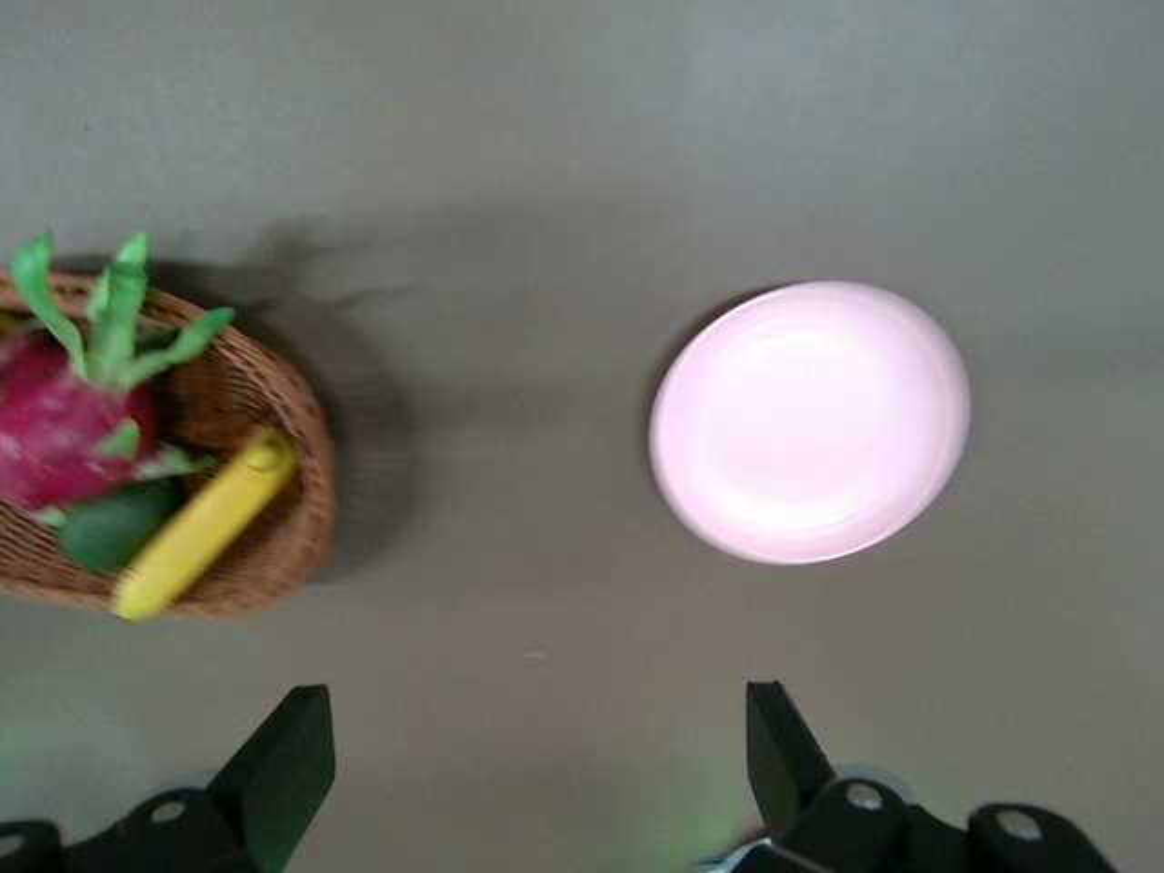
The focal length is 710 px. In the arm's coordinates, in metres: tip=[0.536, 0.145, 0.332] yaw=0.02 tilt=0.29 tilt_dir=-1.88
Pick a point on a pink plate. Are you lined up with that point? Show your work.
Pink plate: at (810, 419)
Spot straight below the gripper: (613, 337)
Offset right in the picture ≈ 0.134 m
Offset up in the picture ≈ -0.053 m
Picture right, in the arm's axes = (cos(yaw), sin(yaw)) = (cos(0.02), sin(0.02)) = (1.000, 0.020)
Picture up, in the arm's axes = (-sin(yaw), cos(yaw)) = (-0.020, 1.000)
Move = offset right · picture right + offset up · picture up = 0.134 · (1.000, 0.020) + (-0.053) · (-0.020, 1.000) = (0.135, -0.050) m
Target = tip + move = (0.536, 0.145) + (0.135, -0.050) = (0.671, 0.095) m
Length of the move = √(0.135² + (-0.050)²) = 0.144 m
Lined up (within 0.02 m)? 0.144 ≥ 0.02, so no
